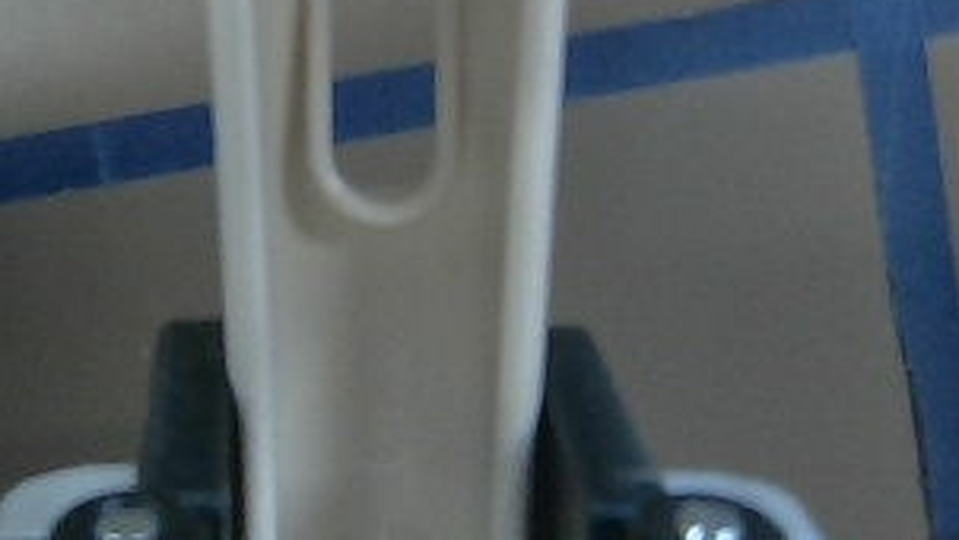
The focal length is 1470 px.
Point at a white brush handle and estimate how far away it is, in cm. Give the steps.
Position in the image: (388, 319)
Opposite edges: (227, 265), (547, 265)
Span in pixels = 547 − 227 = 320 px
Real span ≈ 3.2 cm
Depth = focal length × real span / span in pixels = 1470 × 3.2 / 320 = 14.7 cm
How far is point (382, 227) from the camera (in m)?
0.162
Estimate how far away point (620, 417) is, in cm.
13.4
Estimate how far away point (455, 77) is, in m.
0.165
